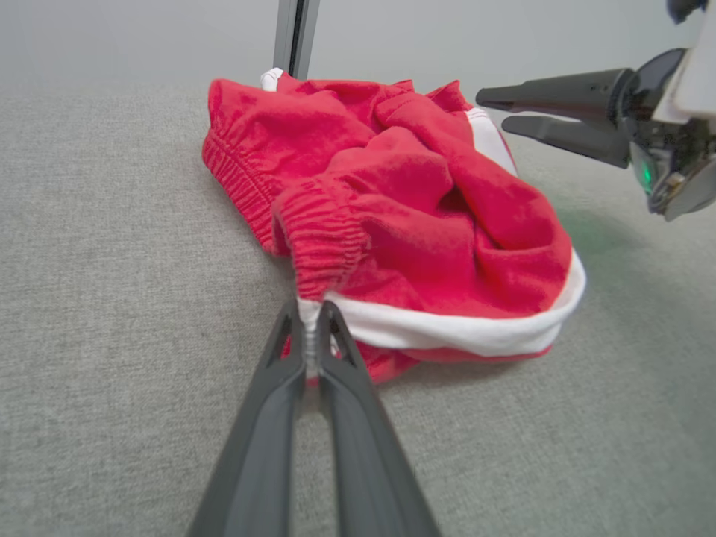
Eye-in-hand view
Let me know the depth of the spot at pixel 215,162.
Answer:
Around 7.0 in
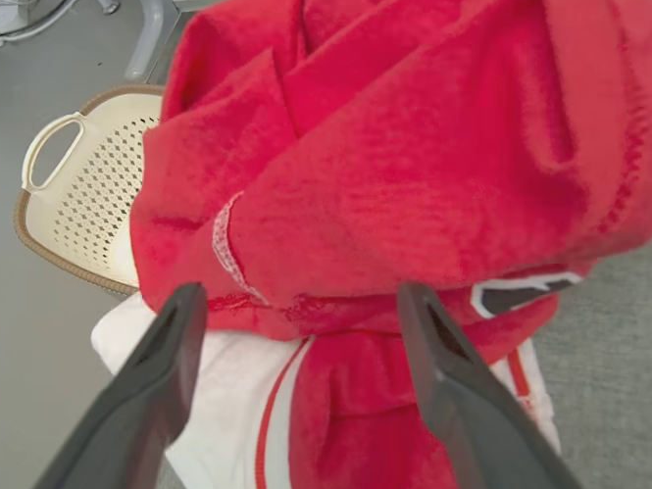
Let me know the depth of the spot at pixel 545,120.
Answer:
Around 3.6 in
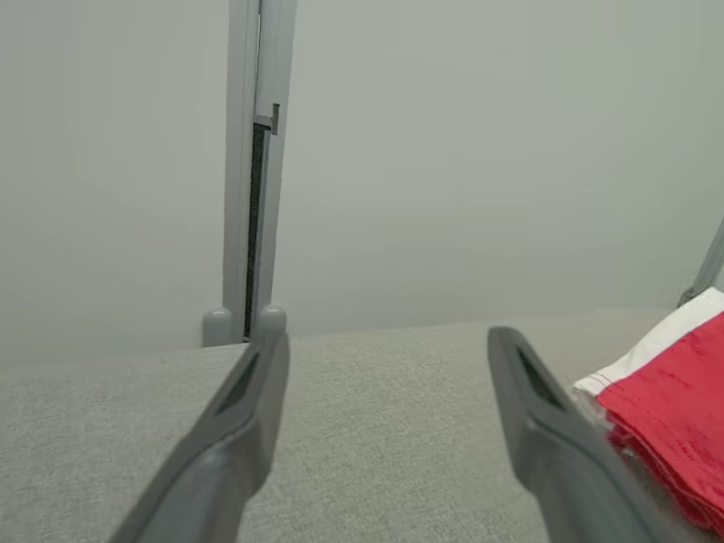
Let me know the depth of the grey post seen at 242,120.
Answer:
Around 23.4 in
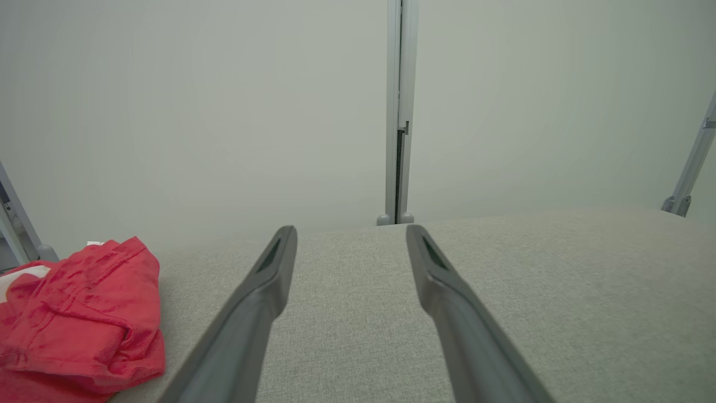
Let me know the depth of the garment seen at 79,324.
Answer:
Around 7.4 in
